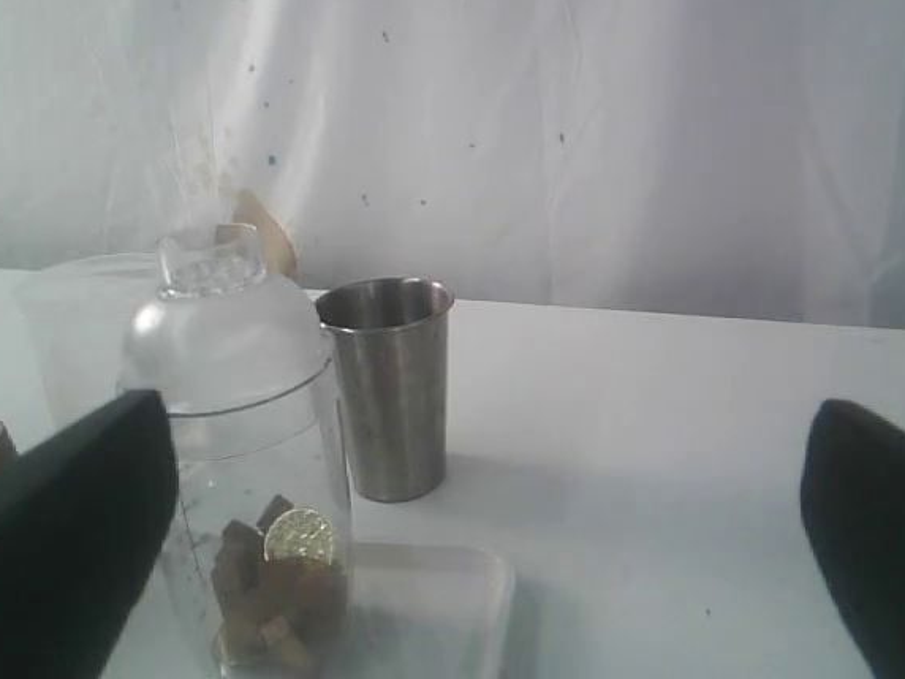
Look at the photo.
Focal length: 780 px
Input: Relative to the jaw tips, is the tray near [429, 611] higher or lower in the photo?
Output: The tray near [429, 611] is lower in the photo.
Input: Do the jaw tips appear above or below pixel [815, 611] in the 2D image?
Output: The jaw tips appear above pixel [815, 611] in the 2D image.
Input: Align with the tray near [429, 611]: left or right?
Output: Left, no doubt.
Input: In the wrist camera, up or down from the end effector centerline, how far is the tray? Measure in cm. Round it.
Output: Around 24 cm down, I think.
